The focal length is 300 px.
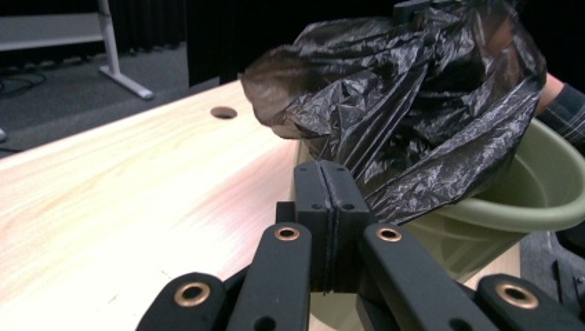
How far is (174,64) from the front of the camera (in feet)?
7.281

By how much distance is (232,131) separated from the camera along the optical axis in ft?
1.685

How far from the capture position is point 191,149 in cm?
45.4

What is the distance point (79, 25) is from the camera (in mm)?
1715

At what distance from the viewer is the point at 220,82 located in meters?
1.791

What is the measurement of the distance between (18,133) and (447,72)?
1.788 m

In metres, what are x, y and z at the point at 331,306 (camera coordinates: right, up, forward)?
(0.036, -0.126, 0.264)

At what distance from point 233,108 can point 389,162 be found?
17.86 inches

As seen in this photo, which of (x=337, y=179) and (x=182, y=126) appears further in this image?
(x=182, y=126)

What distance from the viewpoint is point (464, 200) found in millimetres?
157

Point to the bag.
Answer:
(414,104)

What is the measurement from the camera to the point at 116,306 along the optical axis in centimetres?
25.8

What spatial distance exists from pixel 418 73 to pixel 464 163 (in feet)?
0.224

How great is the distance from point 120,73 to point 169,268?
2.062m

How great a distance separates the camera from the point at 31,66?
1828mm

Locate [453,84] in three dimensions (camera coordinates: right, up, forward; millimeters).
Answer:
(106, 53, 194)

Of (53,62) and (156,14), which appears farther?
(156,14)

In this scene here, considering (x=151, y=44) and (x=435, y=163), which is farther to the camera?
(x=151, y=44)
